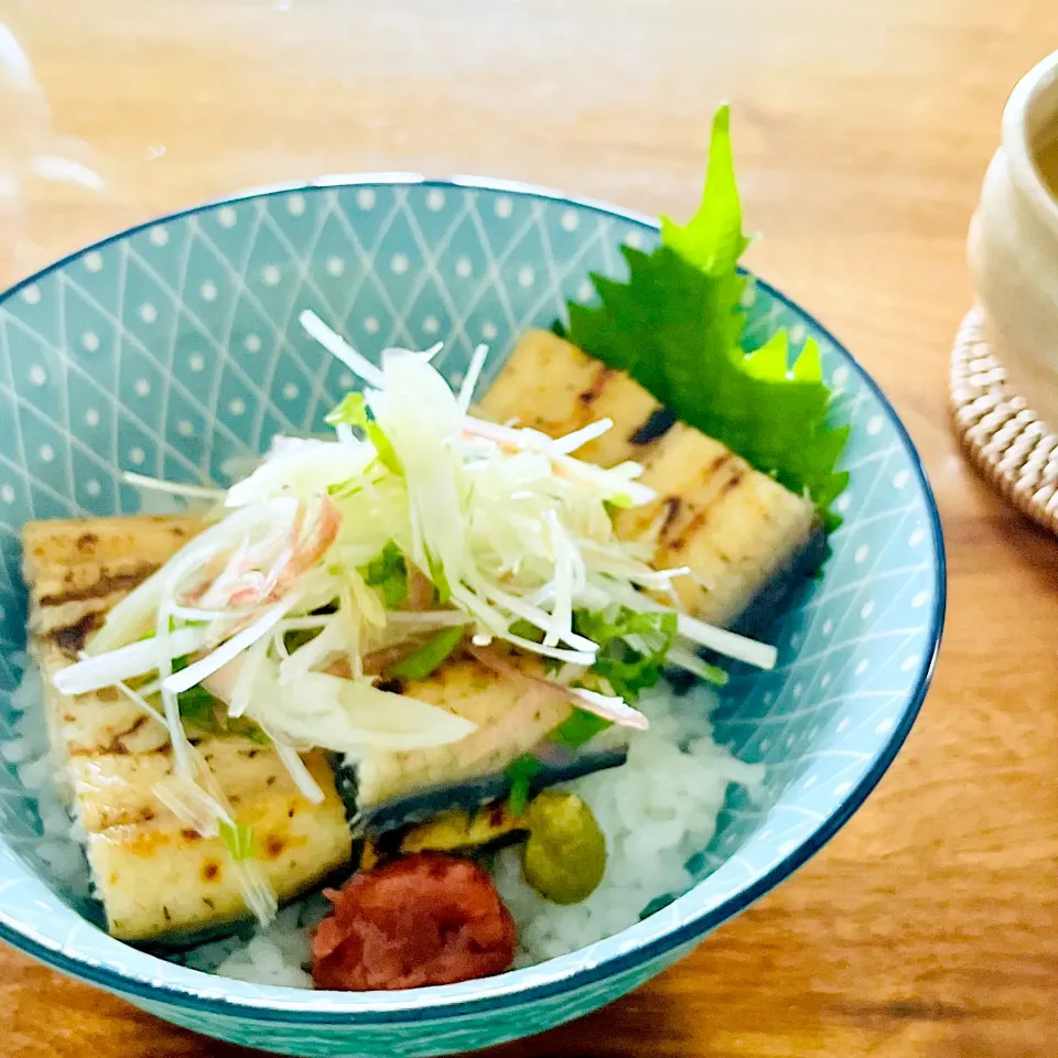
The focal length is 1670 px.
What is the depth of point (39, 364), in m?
0.257
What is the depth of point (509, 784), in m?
0.235
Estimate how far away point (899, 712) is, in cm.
20.7
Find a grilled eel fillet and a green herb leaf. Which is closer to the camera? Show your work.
Grilled eel fillet: pixel (139, 752), depth: about 22.8 cm
Green herb leaf: pixel (708, 348), depth: about 25.7 cm
Depths: 22.8 < 25.7
Closer: grilled eel fillet
